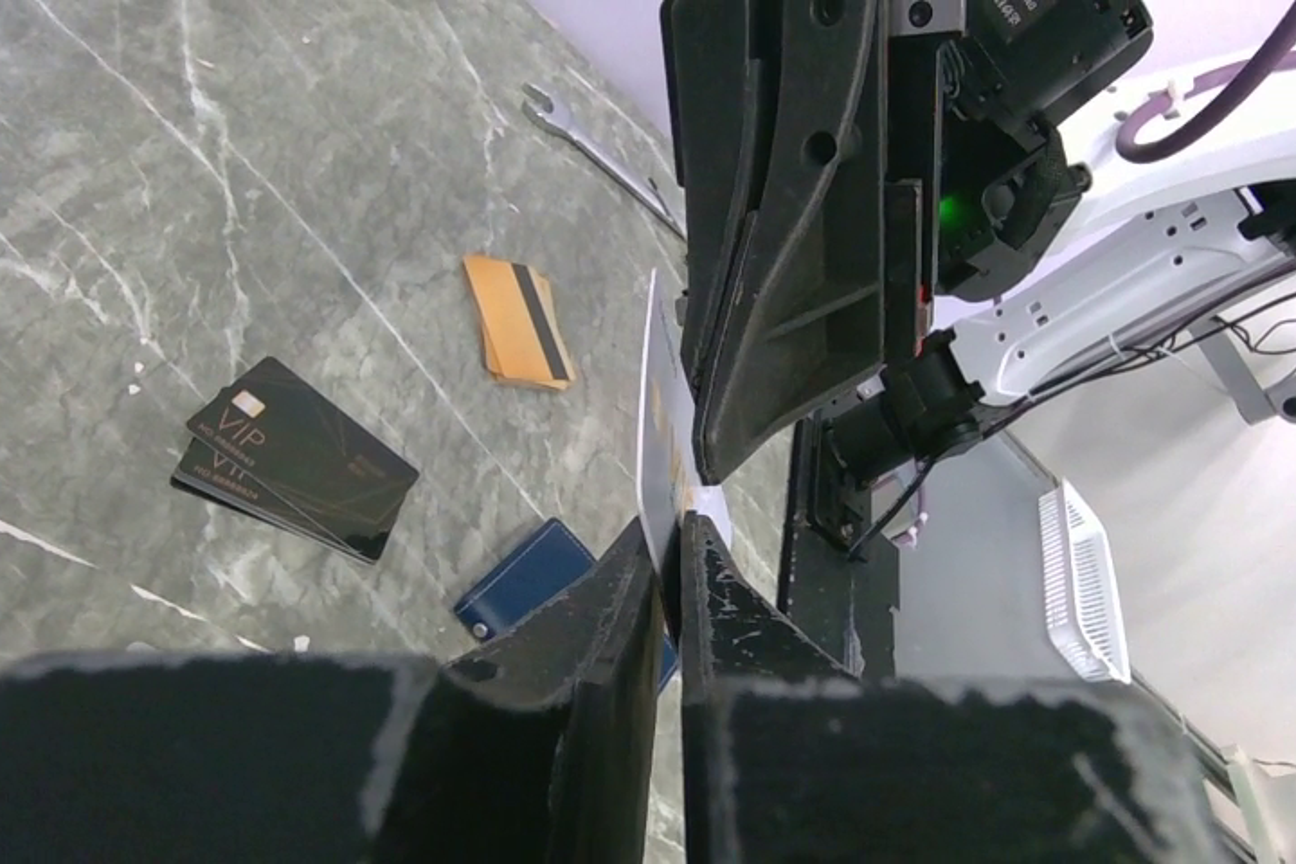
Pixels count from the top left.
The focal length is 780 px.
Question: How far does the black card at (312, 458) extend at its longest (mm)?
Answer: I'd guess 89 millimeters.

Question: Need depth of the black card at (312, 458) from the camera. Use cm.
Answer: Close to 33.9 centimeters.

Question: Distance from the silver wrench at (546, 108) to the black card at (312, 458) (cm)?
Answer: The distance is about 39.3 centimeters.

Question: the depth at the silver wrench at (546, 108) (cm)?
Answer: It's 62.0 centimeters away.

